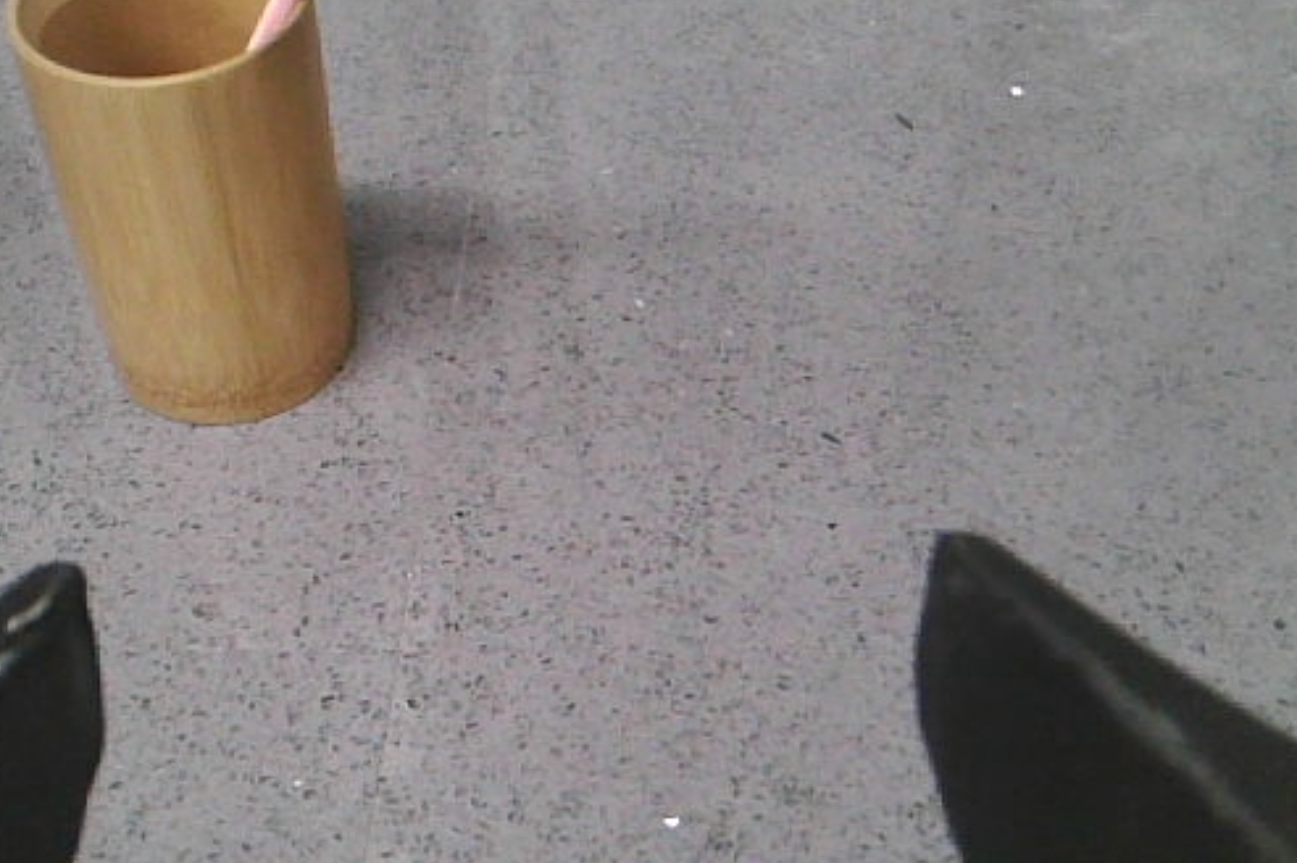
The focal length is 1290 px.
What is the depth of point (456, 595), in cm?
35.4
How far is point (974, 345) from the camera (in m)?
0.42
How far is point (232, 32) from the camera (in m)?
0.38
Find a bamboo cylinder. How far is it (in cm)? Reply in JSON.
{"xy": [188, 143], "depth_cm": 32.0}
